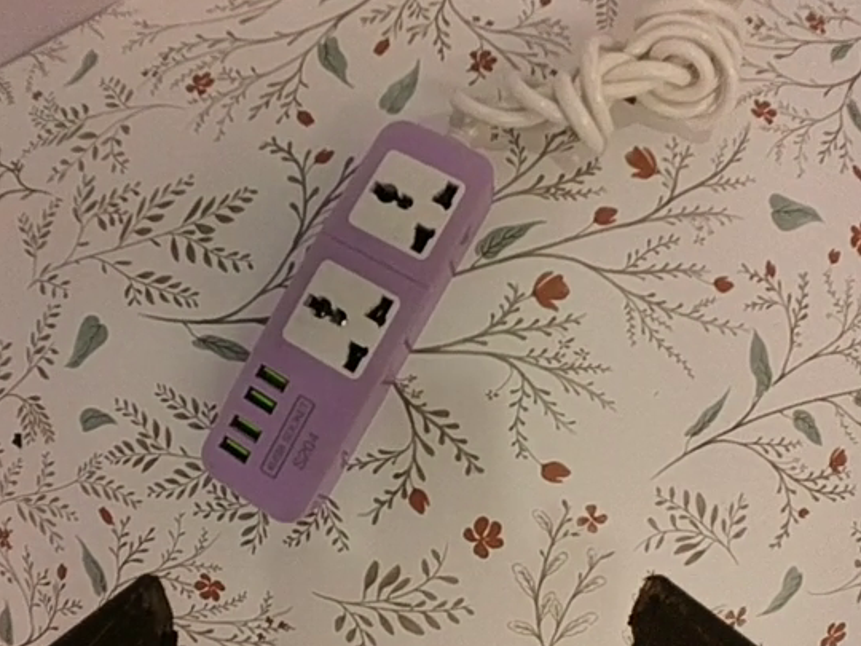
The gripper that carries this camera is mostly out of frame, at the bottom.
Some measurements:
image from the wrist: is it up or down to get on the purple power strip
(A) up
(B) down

(A) up

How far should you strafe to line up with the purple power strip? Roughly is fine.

left by 14 mm

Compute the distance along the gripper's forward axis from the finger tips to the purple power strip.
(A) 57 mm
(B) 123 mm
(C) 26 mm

(B) 123 mm

